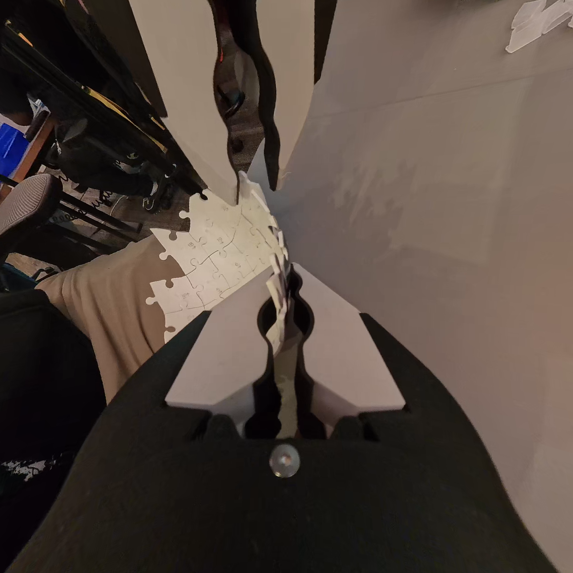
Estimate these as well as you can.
* **pixel x=543, y=260 z-depth:** 11.3 cm
* **lens-to-pixel x=338, y=133 distance:** 20.2 cm
* **pixel x=498, y=268-pixel x=535, y=480 closer to camera:** Pixel x=535, y=480
